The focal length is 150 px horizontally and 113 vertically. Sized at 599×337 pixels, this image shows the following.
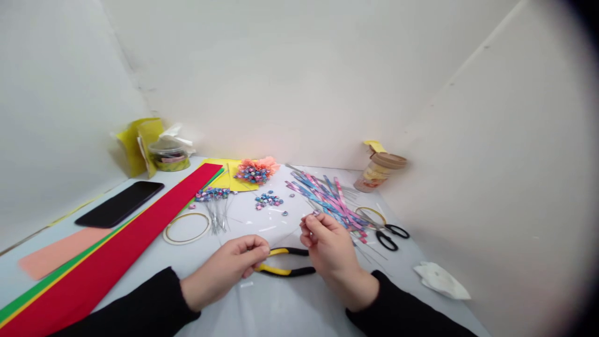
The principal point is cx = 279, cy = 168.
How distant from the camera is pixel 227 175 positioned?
1.602ft

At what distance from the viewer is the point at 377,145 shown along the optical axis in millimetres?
492

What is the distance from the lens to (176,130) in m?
0.49

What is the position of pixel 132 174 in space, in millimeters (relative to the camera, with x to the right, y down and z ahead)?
(-431, 22, 430)

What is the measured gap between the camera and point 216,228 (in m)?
0.32

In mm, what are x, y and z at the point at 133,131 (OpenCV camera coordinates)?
(-360, -122, 361)

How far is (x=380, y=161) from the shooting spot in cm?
42.7

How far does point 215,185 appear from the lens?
43.8 centimetres

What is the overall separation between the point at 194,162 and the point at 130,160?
19.4 centimetres

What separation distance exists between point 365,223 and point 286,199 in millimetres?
217

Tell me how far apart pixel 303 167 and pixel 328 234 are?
421mm

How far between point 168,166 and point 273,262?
0.47 metres

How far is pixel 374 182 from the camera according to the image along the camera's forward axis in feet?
1.54

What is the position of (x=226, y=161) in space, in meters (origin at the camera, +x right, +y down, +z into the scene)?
(-0.206, -0.038, 0.566)

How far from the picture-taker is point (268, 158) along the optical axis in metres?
0.54

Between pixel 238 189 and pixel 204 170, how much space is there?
0.501 ft

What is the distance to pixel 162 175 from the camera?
1.840 ft
